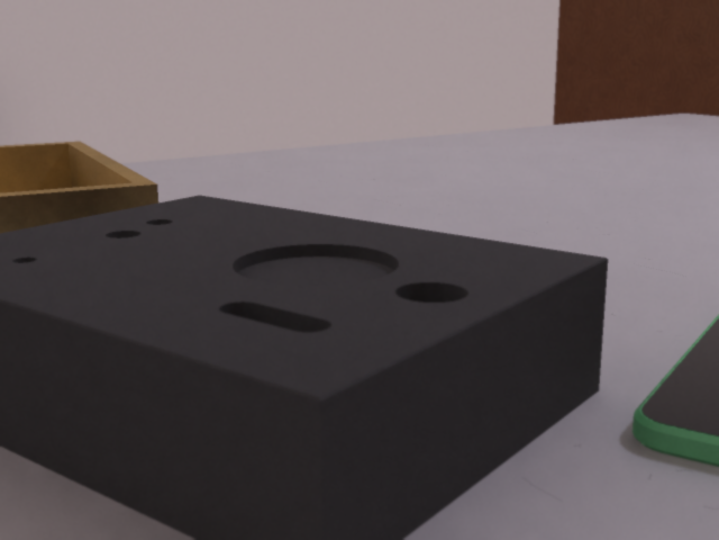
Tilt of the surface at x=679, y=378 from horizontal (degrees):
0°
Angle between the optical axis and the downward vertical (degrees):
75°
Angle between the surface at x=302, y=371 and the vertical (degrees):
90°
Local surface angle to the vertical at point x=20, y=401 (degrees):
0°
